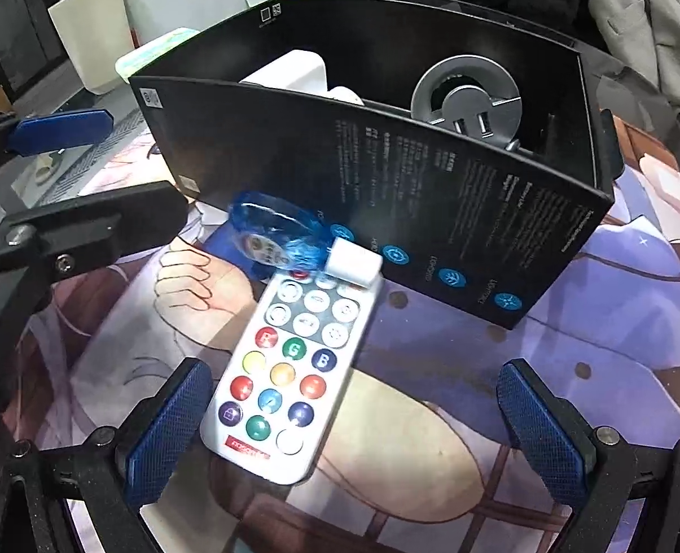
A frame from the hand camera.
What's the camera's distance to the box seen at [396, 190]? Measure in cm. 9.5 cm.
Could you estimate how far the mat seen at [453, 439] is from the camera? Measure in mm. 104 mm.
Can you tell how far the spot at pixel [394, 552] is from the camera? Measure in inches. 3.3 in.
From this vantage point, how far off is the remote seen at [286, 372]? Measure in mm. 114 mm.
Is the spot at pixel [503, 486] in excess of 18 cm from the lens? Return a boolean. False
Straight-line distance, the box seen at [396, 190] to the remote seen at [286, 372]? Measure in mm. 69 mm.
